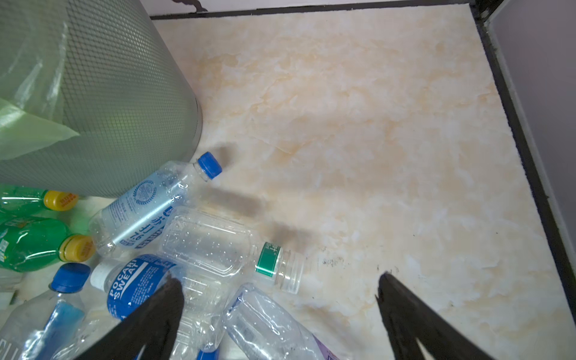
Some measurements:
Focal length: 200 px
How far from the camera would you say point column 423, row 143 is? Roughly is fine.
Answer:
roughly 291 mm
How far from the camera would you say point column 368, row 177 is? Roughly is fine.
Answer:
roughly 283 mm
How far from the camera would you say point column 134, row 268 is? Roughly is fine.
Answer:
roughly 221 mm
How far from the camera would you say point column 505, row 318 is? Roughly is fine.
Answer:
roughly 227 mm
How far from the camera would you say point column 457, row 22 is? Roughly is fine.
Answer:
roughly 348 mm
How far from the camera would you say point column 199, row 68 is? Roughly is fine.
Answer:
roughly 362 mm
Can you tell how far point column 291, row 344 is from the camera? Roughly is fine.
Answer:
roughly 213 mm
